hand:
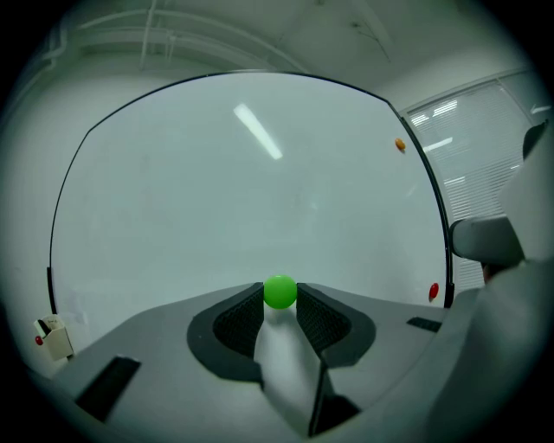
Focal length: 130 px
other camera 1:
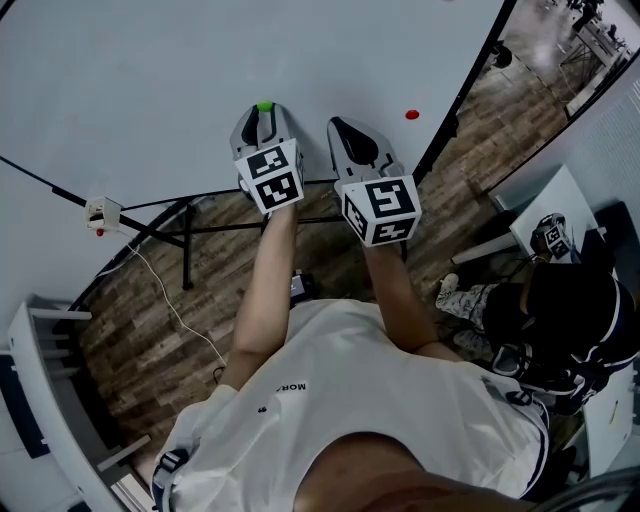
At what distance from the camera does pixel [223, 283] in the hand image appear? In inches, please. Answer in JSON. {"result_in": 4.9}
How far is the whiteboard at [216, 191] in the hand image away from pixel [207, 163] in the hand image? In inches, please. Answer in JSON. {"result_in": 1.9}
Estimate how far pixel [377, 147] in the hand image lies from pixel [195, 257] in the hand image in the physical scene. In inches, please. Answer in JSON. {"result_in": 13.3}
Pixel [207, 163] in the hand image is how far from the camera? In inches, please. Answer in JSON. {"result_in": 6.0}
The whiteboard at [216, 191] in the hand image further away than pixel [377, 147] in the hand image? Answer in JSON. {"result": false}
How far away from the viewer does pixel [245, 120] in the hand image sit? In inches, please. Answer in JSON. {"result_in": 6.9}
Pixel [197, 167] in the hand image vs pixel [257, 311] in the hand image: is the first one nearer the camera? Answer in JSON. {"result": false}
